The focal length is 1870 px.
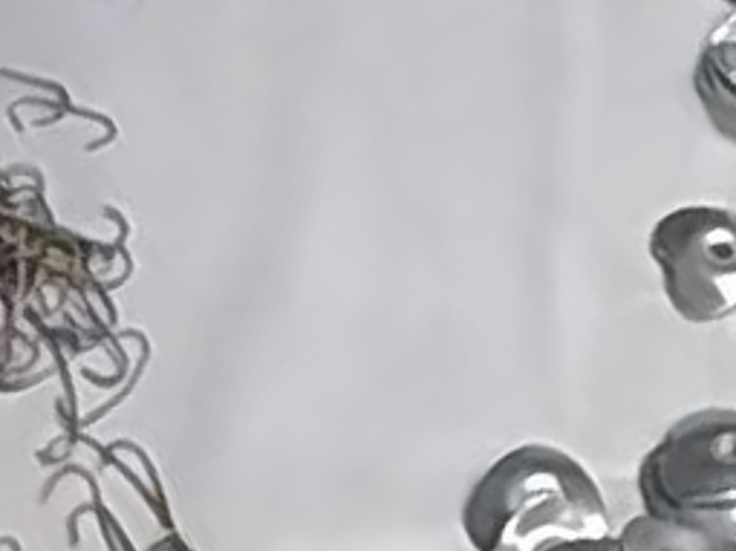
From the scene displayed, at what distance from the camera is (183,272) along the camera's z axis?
21.55 inches

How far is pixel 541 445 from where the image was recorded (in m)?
0.52

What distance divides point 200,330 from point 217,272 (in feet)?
0.07

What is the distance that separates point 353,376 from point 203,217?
0.232 ft

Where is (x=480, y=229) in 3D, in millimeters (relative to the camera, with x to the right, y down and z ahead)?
(34, -14, 562)

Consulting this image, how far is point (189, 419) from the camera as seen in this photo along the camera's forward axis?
0.52m

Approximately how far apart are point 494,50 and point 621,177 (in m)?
0.06

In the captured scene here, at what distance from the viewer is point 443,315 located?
54.5 cm

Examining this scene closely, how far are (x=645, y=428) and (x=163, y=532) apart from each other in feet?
0.46

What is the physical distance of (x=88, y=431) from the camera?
0.51 metres

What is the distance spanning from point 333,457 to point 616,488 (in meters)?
0.08

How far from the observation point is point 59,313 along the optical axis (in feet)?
1.75

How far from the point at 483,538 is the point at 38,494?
0.12 metres

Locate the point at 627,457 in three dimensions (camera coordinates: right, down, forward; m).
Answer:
(0.073, 0.051, 0.523)

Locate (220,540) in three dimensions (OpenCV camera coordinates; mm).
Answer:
(-39, 71, 499)

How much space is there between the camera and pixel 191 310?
0.54m

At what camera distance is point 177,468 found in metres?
0.51

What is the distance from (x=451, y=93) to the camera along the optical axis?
58.9cm
